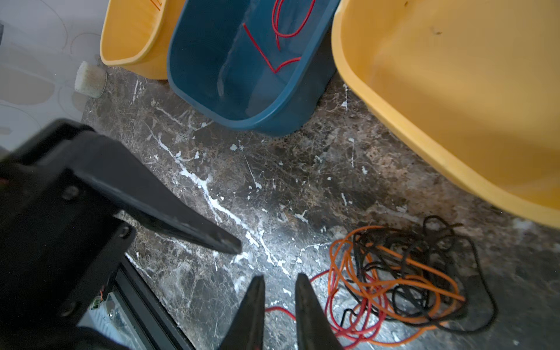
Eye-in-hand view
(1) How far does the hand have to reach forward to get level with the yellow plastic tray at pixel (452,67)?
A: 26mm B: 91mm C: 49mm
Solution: B
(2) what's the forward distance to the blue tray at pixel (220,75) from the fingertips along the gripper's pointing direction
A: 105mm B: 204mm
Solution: B
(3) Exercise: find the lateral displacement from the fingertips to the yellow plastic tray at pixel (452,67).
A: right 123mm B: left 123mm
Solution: A
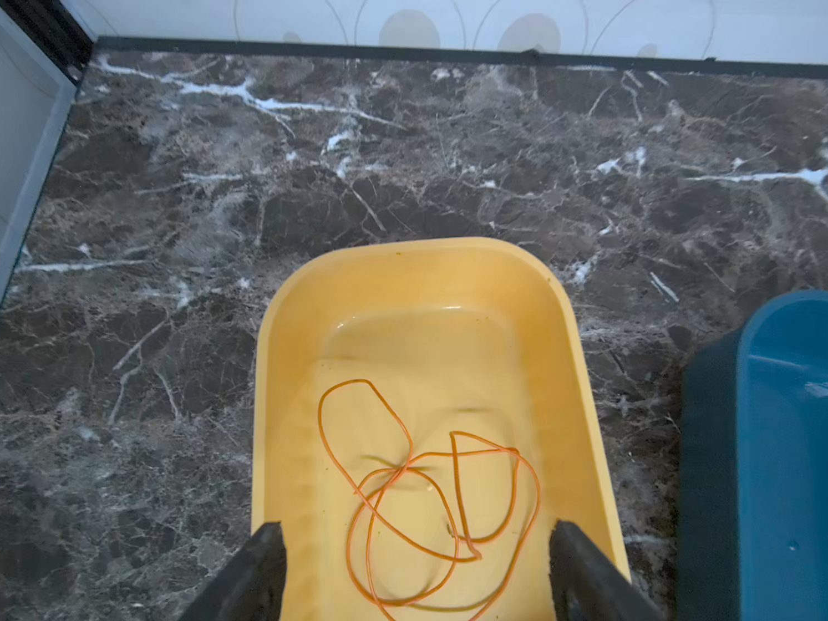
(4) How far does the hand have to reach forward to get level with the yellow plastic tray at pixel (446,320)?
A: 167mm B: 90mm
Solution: A
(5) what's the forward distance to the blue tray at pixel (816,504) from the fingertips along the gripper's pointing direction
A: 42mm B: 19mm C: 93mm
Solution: C
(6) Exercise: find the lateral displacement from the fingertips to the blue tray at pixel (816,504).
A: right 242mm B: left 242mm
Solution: A
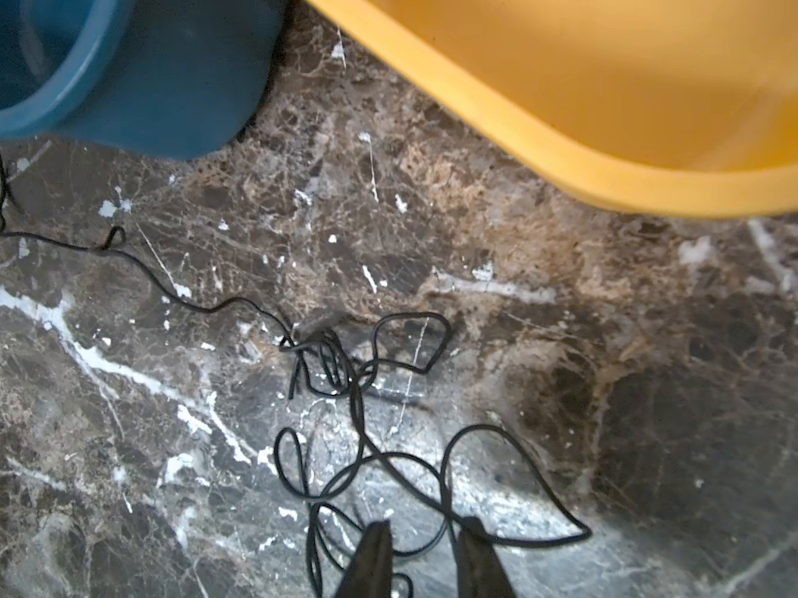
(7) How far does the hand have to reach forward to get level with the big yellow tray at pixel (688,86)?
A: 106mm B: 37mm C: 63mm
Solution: C
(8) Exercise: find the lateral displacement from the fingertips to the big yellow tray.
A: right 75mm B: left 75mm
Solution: A
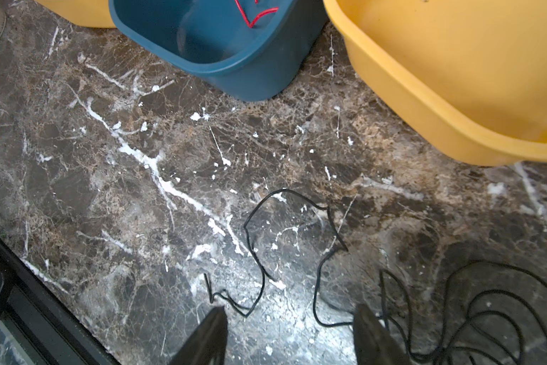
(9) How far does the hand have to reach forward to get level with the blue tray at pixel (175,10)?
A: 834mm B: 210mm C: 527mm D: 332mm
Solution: B
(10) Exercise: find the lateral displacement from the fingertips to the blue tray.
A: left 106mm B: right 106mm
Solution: A
